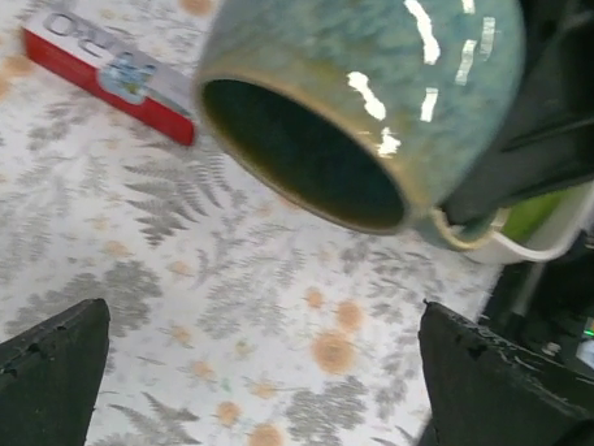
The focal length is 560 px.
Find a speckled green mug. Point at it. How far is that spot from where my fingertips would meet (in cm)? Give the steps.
Where the fingertips would meet: pixel (259, 313), depth: about 14.9 cm
Speckled green mug: pixel (355, 83), depth: about 15.4 cm
Forward = object depth - fingertip depth = 15.4 - 14.9 = 0.5 cm
Right of the fingertips: about 2.6 cm
Down from the fingertips: about -6.3 cm
Straight-line distance = sqrt(forward^2 + right^2 + down^2) = sqrt(0.5^2 + 2.6^2 + (-6.3)^2) = 6.8 cm
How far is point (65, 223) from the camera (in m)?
0.493
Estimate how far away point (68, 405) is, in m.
0.120
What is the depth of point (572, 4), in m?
0.201
